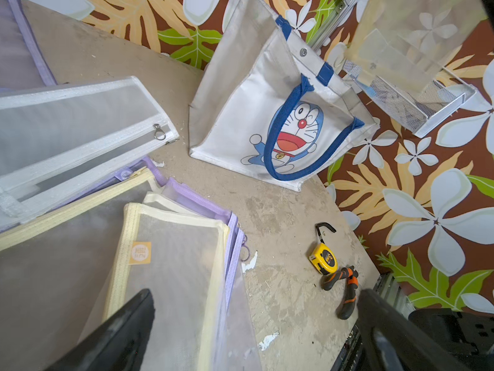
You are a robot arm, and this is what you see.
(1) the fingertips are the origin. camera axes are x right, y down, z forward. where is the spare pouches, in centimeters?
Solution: -9.2, 2.4, 12.6
